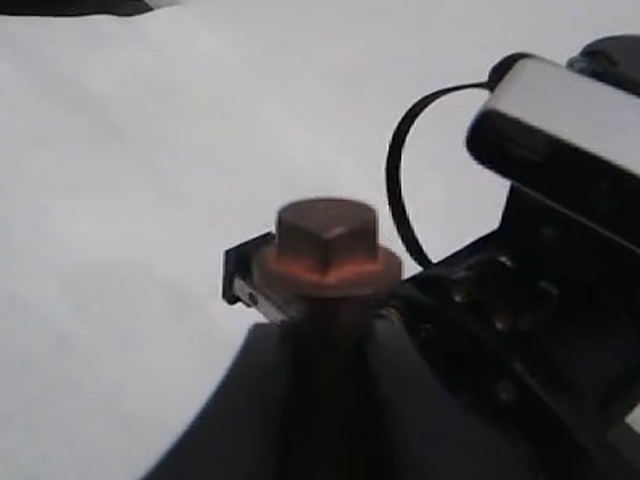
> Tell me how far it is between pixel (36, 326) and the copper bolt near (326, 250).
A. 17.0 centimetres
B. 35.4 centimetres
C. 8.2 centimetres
B
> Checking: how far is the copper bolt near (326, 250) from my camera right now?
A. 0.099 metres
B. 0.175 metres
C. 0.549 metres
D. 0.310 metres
A
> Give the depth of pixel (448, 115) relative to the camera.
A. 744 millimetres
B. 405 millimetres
A
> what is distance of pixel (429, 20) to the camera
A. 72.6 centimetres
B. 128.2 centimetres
A
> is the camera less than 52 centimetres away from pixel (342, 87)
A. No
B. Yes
A
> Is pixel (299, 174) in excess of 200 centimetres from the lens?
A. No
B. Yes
A
